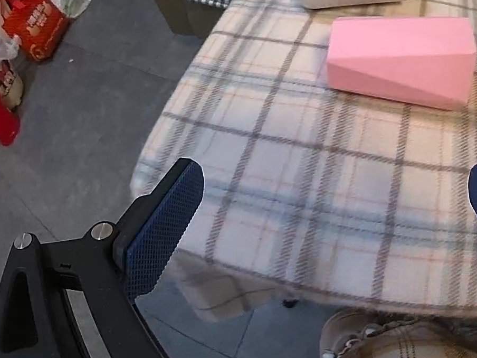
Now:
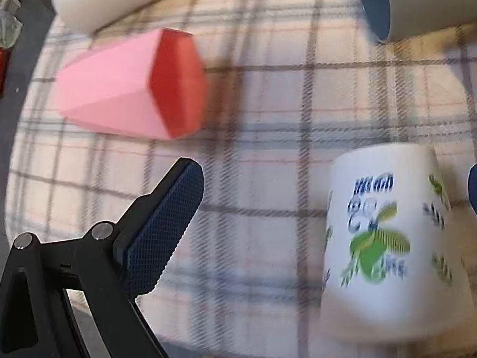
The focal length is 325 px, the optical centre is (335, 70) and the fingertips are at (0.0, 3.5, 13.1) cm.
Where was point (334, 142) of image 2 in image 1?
out of view
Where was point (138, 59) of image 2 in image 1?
[455, 32]
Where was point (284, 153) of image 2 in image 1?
out of view
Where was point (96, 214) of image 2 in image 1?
[331, 173]
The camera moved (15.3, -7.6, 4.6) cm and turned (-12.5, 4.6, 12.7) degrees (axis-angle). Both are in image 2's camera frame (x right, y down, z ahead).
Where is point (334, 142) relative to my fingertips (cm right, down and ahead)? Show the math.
Same point in image 1: out of view, so can't triangulate
Estimated depth ≈ 18.3 cm
Right of the camera = (x − centre x) × depth ÷ focal length = (334 − 335) × 18.3 ÷ 325 = -0.1 cm
Down from the camera = (y − centre y) × depth ÷ focal length = (142 − 70) × 18.3 ÷ 325 = 4.1 cm
Offset = (right, down, depth) − fingertips = (-0.1, 4.1, 18.3) − (0.0, 3.5, 13.1) = (-0.1, 0.6, 5.2) cm
Between the fingers? no
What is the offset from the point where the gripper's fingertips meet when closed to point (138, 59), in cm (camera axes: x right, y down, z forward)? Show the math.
Same point in image 1: (455, 32)
Lens distortion: too large to triangulate
Estimated depth ≈ 14.5 cm
Right of the camera ≈ -10.1 cm
Down from the camera ≈ -0.6 cm
Offset = (right, down, depth) − fingertips = (-10.1, -0.6, 14.5) − (0.0, 3.5, 13.1) = (-10.1, -4.1, 1.4) cm
Between the fingers? no
